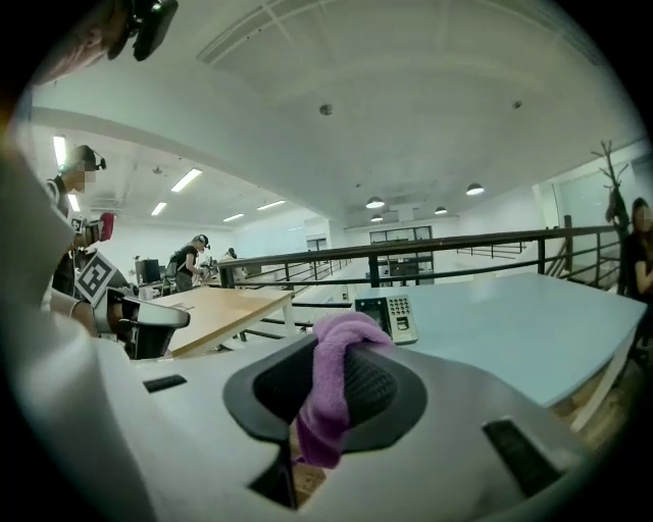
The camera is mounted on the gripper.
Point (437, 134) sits 2357mm from the camera.
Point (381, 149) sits 3098mm from the camera.
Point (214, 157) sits 1351mm from the camera.
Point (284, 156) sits 2417mm from the camera.
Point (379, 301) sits 412mm from the camera.
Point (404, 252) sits 924mm from the camera.
